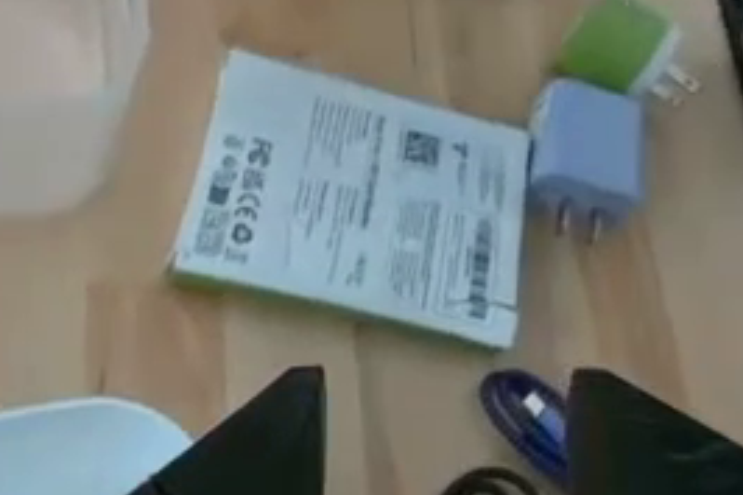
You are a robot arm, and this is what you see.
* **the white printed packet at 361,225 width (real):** 11 cm
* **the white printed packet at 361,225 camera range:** 30 cm
